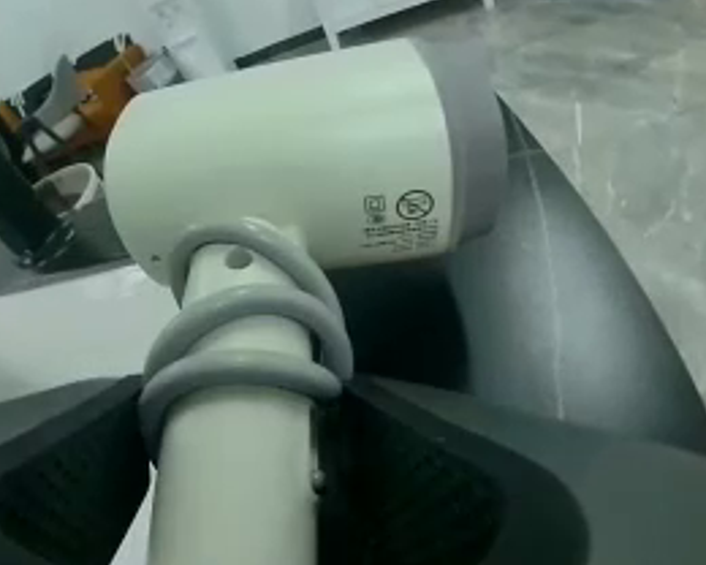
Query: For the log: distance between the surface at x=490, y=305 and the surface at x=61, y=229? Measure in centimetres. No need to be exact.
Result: 35
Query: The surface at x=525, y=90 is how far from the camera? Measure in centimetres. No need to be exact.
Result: 146
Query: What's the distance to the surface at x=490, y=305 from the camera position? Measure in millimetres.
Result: 196
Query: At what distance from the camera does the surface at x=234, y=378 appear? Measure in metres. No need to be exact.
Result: 0.08
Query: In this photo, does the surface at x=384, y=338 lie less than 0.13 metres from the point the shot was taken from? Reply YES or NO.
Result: NO
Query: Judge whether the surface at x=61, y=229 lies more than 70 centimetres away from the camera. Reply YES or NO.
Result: NO
